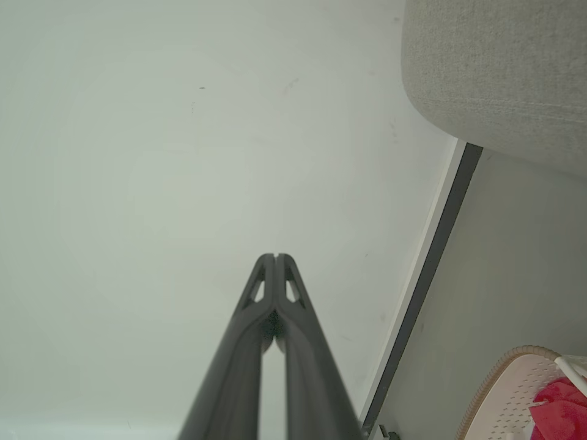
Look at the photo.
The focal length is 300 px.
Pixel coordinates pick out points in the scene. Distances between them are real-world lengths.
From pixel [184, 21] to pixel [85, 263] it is 21.7 in.
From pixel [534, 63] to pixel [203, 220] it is 23.5 in.
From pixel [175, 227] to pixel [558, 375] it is 28.2 in.
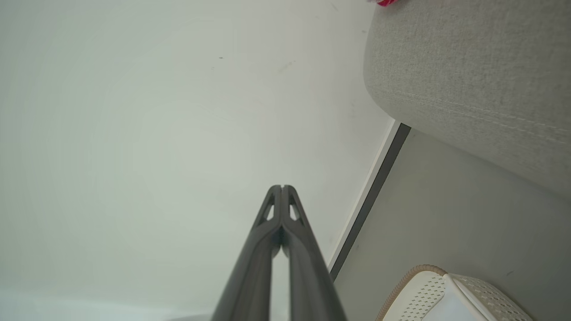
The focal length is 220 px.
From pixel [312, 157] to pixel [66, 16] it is 27.8 in.
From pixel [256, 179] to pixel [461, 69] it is 23.4 in.
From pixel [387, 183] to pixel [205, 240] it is 27.0 in.
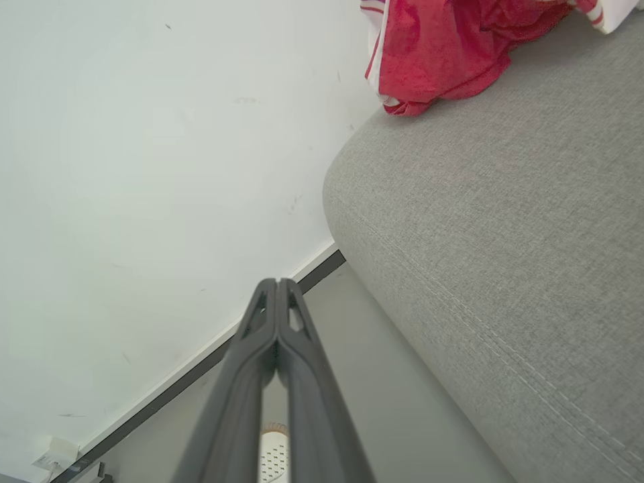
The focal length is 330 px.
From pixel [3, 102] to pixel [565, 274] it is 29.6 in.
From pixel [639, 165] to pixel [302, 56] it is 21.7 in.
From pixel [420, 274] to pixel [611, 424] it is 5.5 in.
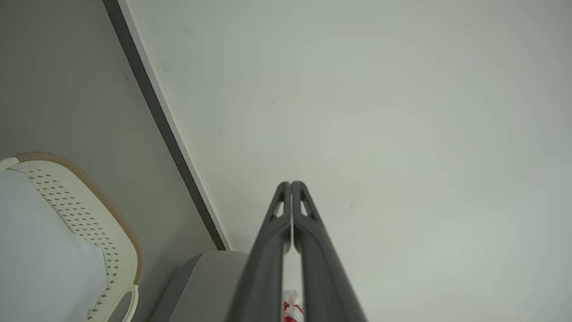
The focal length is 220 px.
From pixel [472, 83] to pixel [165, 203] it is 37.4 in.
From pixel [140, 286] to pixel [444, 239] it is 41.6 in.
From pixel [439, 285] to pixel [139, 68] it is 57.4 in.
